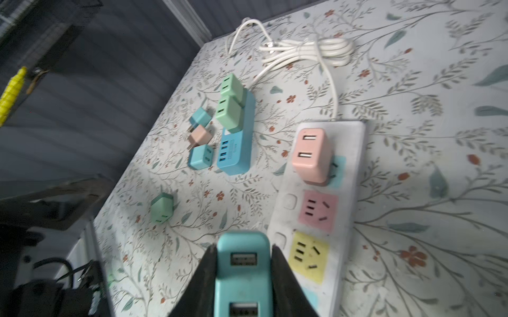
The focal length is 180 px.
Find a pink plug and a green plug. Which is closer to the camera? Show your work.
Pink plug: at (313, 154), depth: about 16.1 cm
Green plug: at (161, 206), depth: about 35.0 cm
Comparison: 16.1 < 35.0
Closer to the camera: pink plug
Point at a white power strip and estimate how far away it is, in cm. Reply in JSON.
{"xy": [316, 265], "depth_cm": 16.3}
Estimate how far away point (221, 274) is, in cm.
8.1
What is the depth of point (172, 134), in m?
0.515
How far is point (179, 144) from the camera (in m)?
0.468
